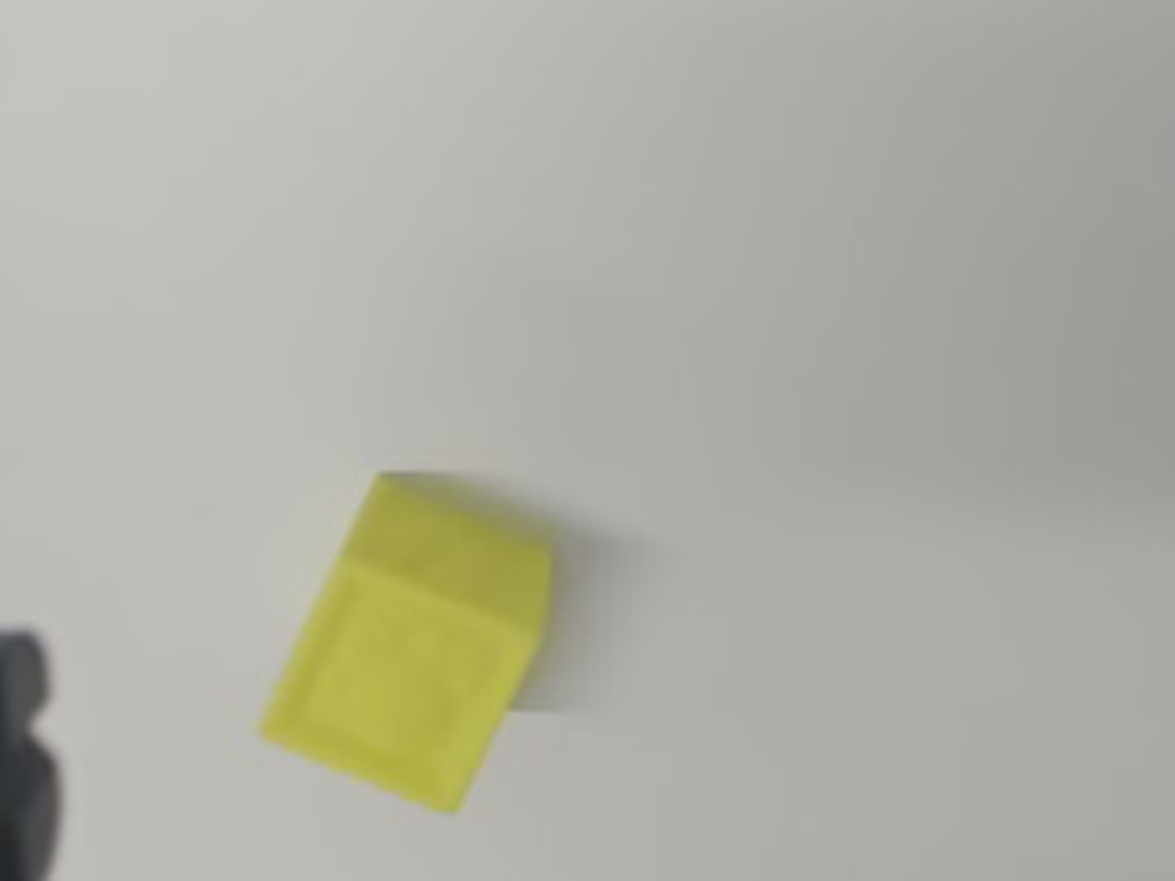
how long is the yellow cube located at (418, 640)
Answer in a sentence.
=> In the real world, the longest dimension of the yellow cube located at (418, 640) is about 3.1 inches.
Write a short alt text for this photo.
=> A yellow cube sits on a plain pale grey surface, with a dark gripper part at the left edge.
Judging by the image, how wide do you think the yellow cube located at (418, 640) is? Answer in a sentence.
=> Width-wise, the yellow cube located at (418, 640) comes in at 2.1 inches.
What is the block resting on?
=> The block is resting on a smooth, plain light grey surface.
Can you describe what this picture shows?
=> The picture shows a single yellow block casting a soft shadow on a bare, light grey surface, with part of a dark object, probably the gripper, poking in at the lower left.
